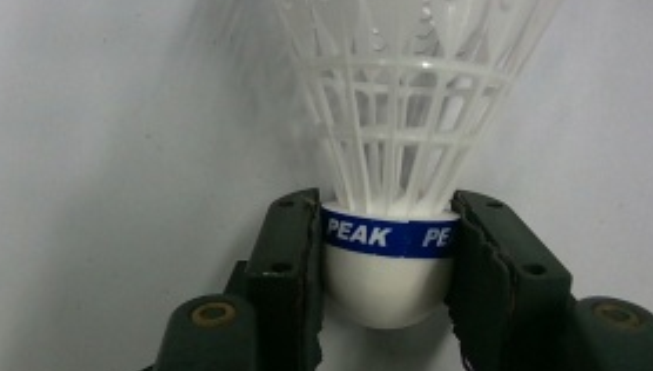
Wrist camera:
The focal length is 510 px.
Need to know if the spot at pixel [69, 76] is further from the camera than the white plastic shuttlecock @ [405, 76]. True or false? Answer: True
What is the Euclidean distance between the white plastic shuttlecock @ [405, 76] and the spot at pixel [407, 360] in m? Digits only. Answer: 0.064
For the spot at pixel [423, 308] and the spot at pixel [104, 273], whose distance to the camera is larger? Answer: spot at pixel [104, 273]
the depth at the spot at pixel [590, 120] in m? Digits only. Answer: 0.119
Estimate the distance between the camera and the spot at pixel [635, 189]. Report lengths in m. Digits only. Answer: 0.117
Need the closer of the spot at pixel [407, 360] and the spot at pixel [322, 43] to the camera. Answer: spot at pixel [322, 43]
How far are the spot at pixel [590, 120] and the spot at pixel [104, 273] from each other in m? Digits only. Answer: 0.115
